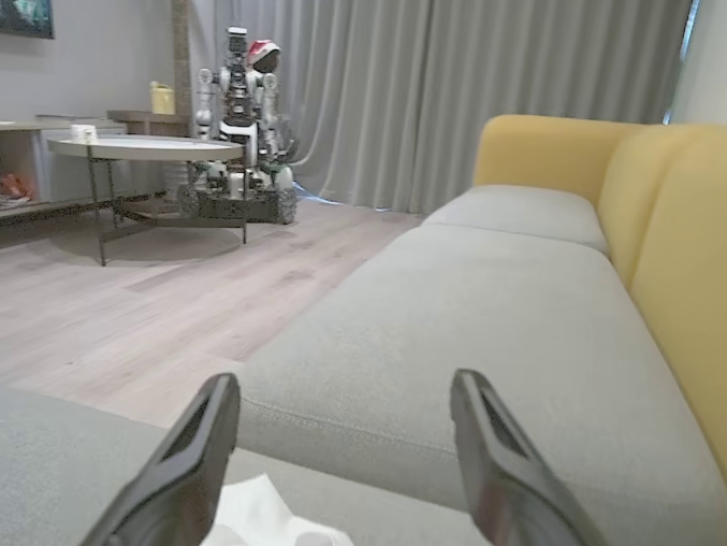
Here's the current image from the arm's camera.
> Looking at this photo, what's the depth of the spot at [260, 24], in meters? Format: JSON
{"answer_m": 3.428}
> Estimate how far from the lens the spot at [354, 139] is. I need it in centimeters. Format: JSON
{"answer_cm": 341.6}
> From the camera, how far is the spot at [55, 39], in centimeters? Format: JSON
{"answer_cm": 236.8}
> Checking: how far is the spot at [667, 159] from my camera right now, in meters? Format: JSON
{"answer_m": 1.316}
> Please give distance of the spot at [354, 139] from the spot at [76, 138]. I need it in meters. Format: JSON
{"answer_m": 1.846}
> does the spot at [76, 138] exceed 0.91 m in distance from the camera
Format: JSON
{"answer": true}
